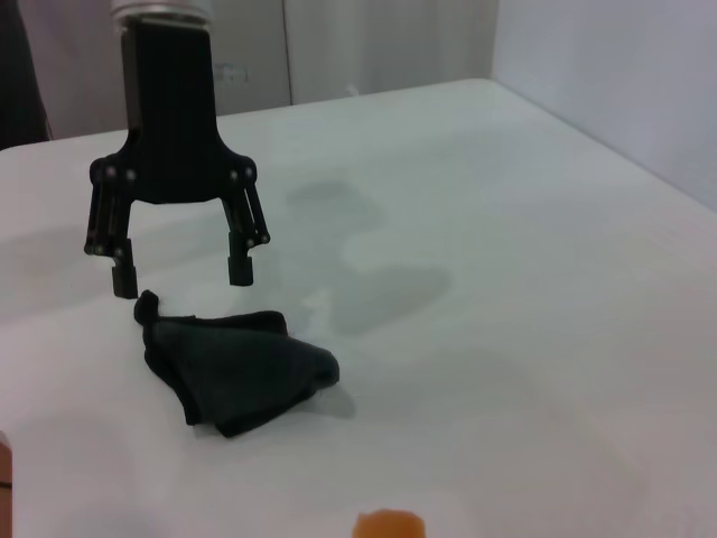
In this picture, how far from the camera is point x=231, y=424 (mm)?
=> 397 millimeters
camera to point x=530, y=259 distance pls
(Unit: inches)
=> 22 inches
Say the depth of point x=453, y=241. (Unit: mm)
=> 567 millimeters
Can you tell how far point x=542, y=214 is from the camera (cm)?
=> 60 centimeters
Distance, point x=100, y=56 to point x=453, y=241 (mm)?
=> 1544 millimeters
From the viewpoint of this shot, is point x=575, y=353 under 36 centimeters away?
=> no
